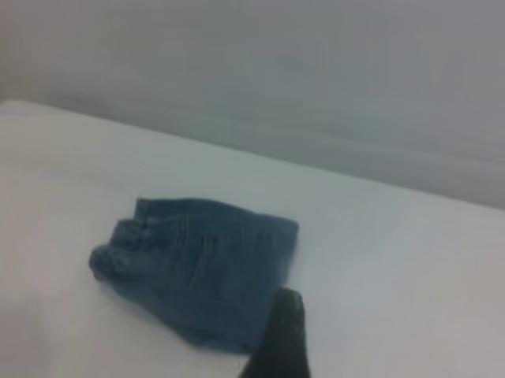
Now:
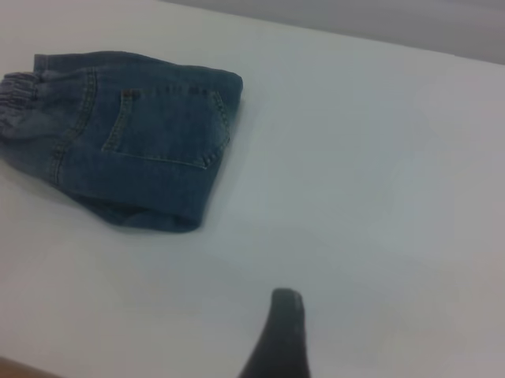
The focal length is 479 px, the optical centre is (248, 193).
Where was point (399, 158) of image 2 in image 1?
[430, 301]
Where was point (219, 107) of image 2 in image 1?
[279, 249]
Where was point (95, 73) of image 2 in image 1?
[185, 219]
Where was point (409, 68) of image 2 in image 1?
[440, 217]
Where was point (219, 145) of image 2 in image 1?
[279, 282]
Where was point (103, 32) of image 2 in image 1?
[188, 176]
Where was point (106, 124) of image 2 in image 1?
[192, 263]
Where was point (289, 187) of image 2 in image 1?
[336, 322]
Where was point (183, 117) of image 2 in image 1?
[251, 259]
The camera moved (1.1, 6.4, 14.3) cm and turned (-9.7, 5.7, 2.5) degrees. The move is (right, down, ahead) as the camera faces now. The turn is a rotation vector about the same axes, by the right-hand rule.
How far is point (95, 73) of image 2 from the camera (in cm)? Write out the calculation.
In image 1: (185, 219)
Lens distortion: small
With the camera's turn undone = (185, 219) rotated by (9.7, -5.7, -2.5) degrees = (135, 141)
Disparity in y = 141 − 73 = 68 px
Pixels from centre = 141 − 193 = -52 px
Depth = (focal length × move down − pixels from centre × move ahead) / disparity = (479 × 6.4 − (-52) × 14.3) / 68 = (3065.6 − (-743.6)) / 68 = 3809.2 / 68 = 56.0 cm
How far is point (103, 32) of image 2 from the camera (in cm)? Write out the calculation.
In image 1: (188, 176)
Lens distortion: small
With the camera's turn undone = (188, 176) rotated by (9.7, -5.7, -2.5) degrees = (134, 96)
Disparity in y = 96 − 32 = 64 px
Pixels from centre = 96 − 193 = -97 px
Depth = (focal length × move down − pixels from centre × move ahead) / disparity = (479 × 6.4 − (-97) × 14.3) / 64 = (3065.6 − (-1387.1)) / 64 = 4452.7 / 64 = 69.6 cm
